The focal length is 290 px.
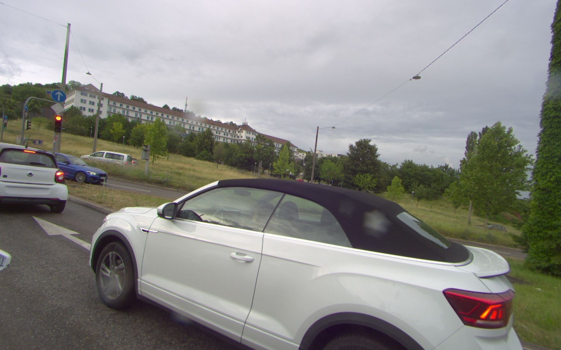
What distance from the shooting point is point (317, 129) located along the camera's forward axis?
44076mm

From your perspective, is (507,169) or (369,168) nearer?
(507,169)

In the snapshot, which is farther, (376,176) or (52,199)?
(376,176)

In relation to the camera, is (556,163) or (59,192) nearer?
(59,192)

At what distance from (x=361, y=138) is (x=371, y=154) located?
4.90m

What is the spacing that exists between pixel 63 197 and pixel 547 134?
15.2 metres

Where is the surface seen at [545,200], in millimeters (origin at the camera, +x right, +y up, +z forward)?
(9081, -594, 9944)

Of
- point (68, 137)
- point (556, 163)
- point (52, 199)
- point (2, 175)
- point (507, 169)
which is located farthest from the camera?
point (68, 137)

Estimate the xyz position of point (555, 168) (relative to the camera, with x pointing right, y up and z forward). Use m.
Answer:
(9.30, 0.47, 9.79)

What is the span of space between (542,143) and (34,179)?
15639 mm

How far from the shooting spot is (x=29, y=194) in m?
6.51

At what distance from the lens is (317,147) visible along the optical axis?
44403mm

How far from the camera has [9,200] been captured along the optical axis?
6.24m

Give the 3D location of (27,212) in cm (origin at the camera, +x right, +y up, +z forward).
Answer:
(-600, -67, 681)

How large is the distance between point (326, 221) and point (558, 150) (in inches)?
439

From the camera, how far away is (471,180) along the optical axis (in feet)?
99.8

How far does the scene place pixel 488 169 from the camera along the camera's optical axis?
28667 mm

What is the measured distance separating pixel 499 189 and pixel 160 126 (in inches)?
1770

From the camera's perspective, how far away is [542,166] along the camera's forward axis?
1008 centimetres

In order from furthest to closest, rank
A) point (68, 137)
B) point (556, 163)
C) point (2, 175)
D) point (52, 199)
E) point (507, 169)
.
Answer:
point (68, 137) > point (507, 169) > point (556, 163) > point (52, 199) > point (2, 175)

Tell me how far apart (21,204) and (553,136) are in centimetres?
1572

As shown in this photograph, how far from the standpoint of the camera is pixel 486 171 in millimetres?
29240

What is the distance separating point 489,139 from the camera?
27.2m
